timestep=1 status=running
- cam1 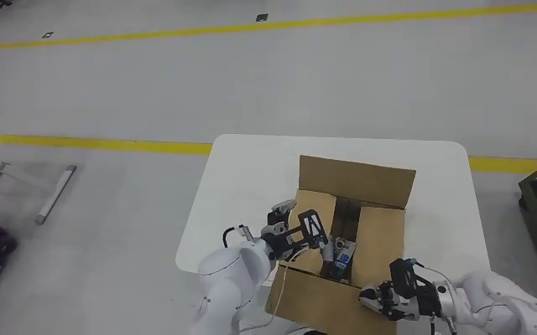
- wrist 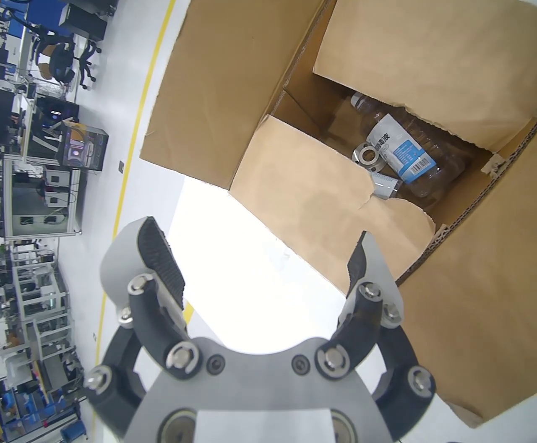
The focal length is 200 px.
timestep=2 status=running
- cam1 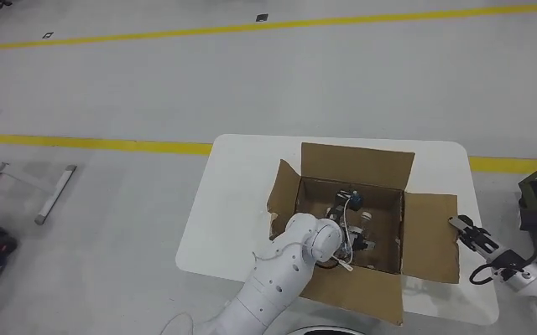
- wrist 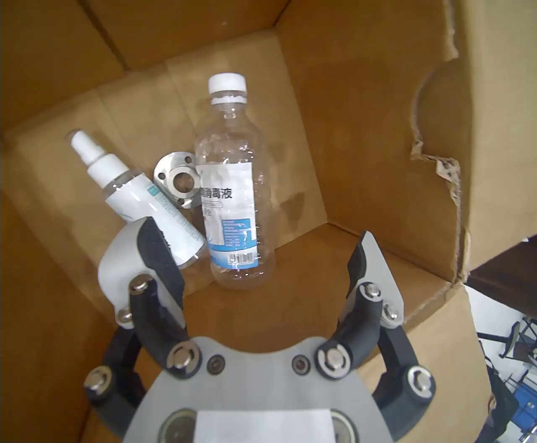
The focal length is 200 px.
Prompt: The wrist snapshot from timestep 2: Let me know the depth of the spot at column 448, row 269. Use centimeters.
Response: The camera is 13.9 cm from the spot at column 448, row 269.

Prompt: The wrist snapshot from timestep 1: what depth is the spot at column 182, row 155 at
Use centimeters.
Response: 25.5 cm.

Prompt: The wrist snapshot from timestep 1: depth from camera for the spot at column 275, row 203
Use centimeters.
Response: Estimated at 25.4 cm.

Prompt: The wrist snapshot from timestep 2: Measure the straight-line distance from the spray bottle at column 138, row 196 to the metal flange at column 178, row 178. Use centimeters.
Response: The distance is about 4.4 cm.

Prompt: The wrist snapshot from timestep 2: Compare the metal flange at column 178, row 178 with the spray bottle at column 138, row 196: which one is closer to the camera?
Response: The spray bottle, by the look of it.

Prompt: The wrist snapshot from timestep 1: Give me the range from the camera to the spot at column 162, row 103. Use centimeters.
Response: Roughly 21.9 cm from the viewpoint.

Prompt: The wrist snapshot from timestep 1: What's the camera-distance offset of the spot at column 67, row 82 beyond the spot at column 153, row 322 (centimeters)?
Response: About 236.3 cm.

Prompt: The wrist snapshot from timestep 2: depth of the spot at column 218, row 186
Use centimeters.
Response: The depth is 16.8 cm.

